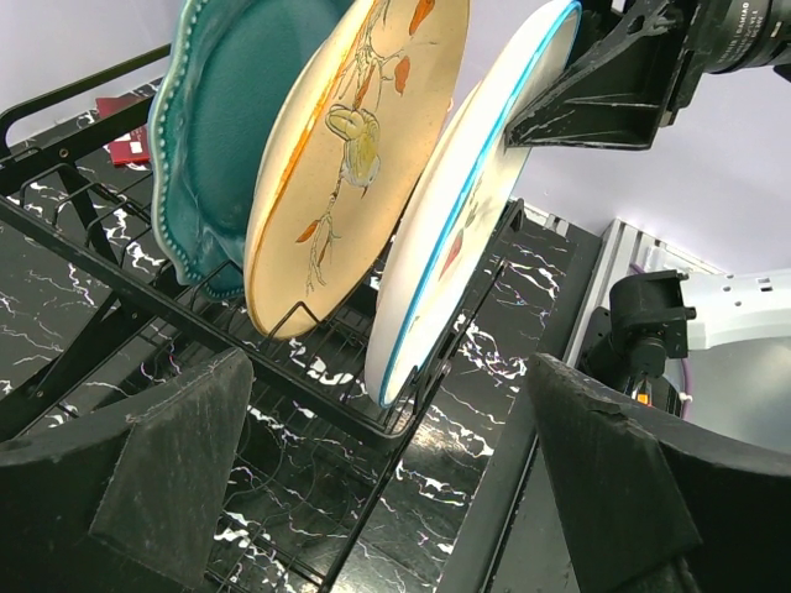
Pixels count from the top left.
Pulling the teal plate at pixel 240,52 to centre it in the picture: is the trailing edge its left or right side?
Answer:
left
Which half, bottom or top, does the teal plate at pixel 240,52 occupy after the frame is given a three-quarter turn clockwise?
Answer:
bottom
